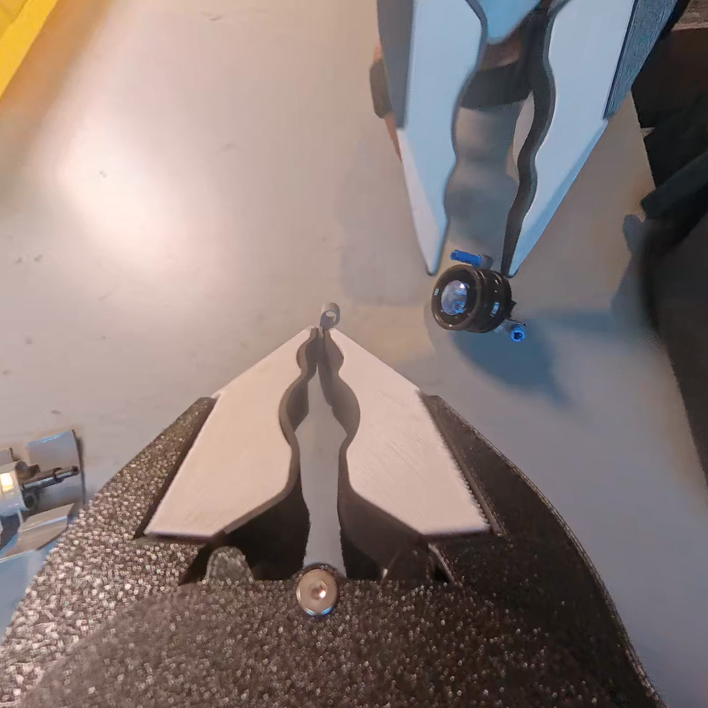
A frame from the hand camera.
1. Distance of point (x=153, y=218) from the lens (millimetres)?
211 mm
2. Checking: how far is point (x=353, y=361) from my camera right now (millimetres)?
112 mm
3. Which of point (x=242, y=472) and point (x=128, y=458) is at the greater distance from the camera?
Point (x=128, y=458)
